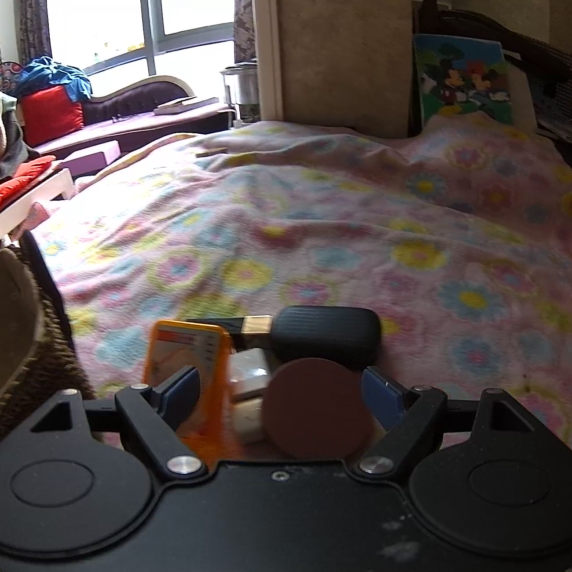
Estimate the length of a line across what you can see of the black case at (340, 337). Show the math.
True size ≈ 8.1 cm
Endpoints: (270, 329), (380, 342)
Size in pixels = √((380 - 270)² + (342 - 329)²) = 111 px
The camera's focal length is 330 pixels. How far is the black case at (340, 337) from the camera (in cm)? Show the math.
Distance from the camera = focal length × true size / size in pixels = 330 × 8.1 / 111 = 24.1 cm
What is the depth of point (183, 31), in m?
1.37
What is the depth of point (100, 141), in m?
1.15
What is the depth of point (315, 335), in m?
0.23
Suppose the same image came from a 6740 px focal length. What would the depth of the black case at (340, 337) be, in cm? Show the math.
Distance from the camera = focal length × true size / size in pixels = 6740 × 8.1 / 111 = 491.8 cm
